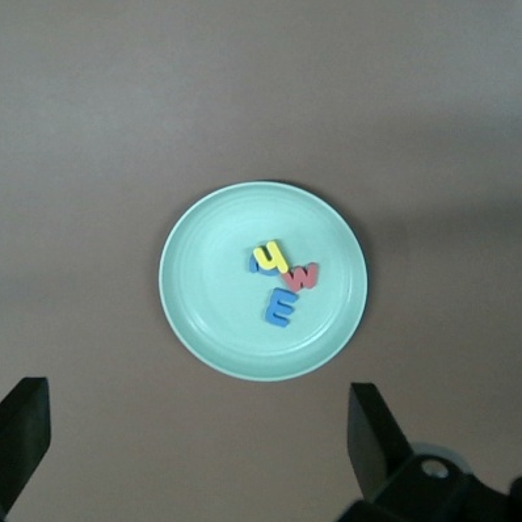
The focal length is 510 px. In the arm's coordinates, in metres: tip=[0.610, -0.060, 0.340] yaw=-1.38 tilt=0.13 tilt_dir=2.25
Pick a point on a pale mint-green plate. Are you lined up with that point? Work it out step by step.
Pale mint-green plate: at (215, 301)
Where the gripper would land: (260, 227)
Error right in the image ~ -0.046 m
Error up in the image ~ -0.077 m
Image right, in the arm's axes = (cos(yaw), sin(yaw)) = (cos(-1.38), sin(-1.38)) = (0.190, -0.982)
Image up, in the arm's axes = (-sin(yaw), cos(yaw)) = (0.982, 0.190)
Move = error right * image right + error up * image up = -0.046 * (0.190, -0.982) + (-0.077) * (0.982, 0.190) = (-0.084, 0.031) m
Goal = tip + move = (0.610, -0.060) + (-0.084, 0.031) = (0.526, -0.029) m
Distance to move = sqrt((-0.084)**2 + 0.031**2) = 0.090 m
Lined up (within 0.02 m)? 0.090 >= 0.02, so no
